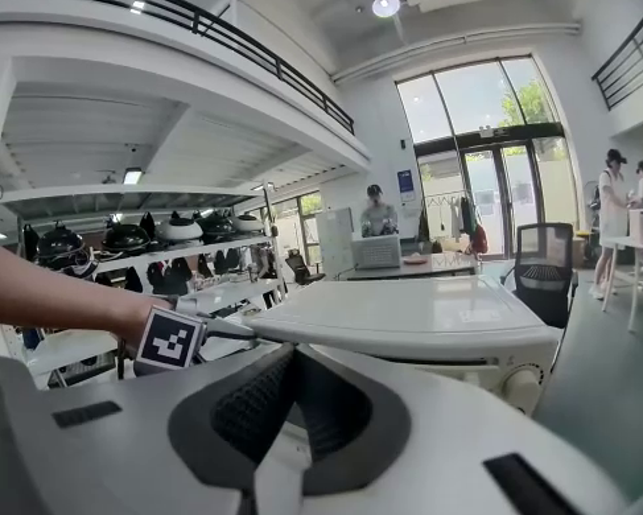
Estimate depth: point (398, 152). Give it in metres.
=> Approximately 4.30 m
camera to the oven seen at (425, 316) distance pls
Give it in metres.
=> Approximately 0.27 m
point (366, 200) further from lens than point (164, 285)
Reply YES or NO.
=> YES
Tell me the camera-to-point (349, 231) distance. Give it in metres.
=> Approximately 4.92 m
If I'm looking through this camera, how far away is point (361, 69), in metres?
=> Approximately 3.83 m
